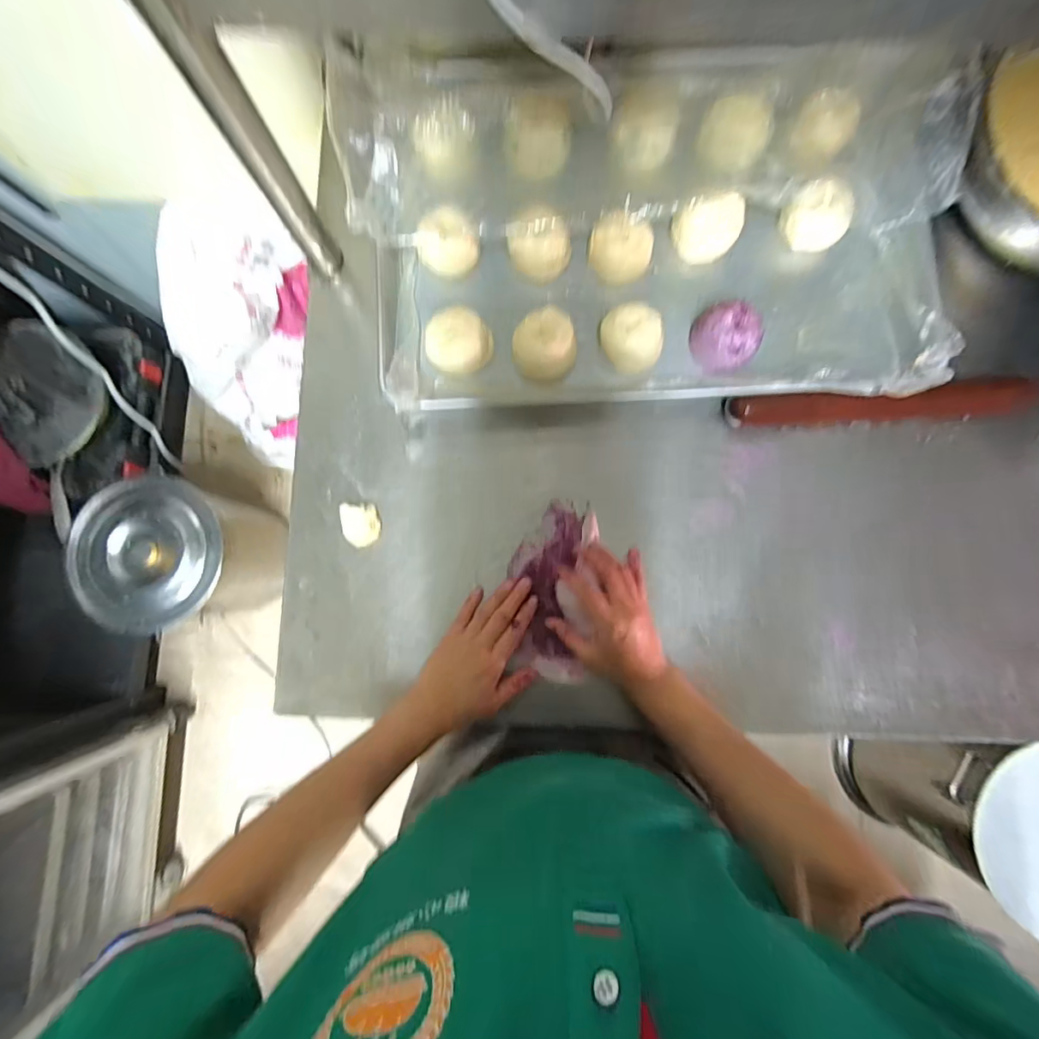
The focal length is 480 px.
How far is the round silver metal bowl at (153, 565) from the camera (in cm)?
101.4
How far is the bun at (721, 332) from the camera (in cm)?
52.4
